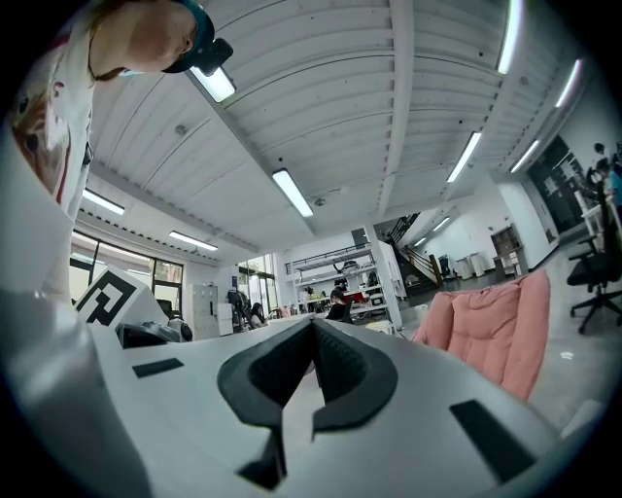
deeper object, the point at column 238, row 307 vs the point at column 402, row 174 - the point at column 238, row 307
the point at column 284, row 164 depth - 1.95 m
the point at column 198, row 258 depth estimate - 3.96 m
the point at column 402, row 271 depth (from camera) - 4.66 m
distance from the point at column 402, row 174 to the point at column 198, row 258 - 5.88 m
